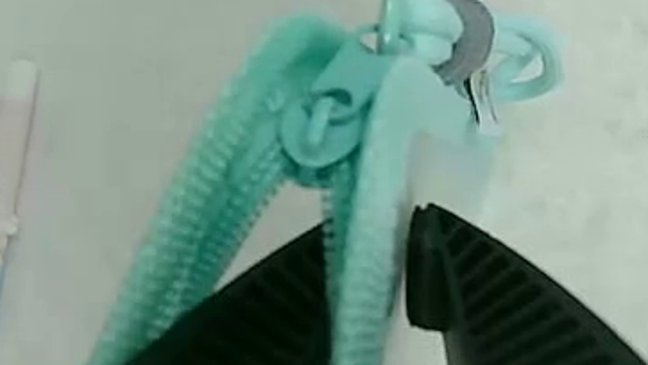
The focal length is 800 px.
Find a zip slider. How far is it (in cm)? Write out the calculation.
Position in the image: (323, 127)
Edge pixels: (315, 84), (364, 126)
Size in the image = √((364 - 315)² + (126 - 84)²) = 65 px
Physical size ≈ 1.1 cm
Distance from the camera = focal length × physical size / size in the image = 800 × 1.1 / 65 = 13.5 cm
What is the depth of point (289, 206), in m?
0.278
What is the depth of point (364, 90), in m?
0.133
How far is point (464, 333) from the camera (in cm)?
10.9
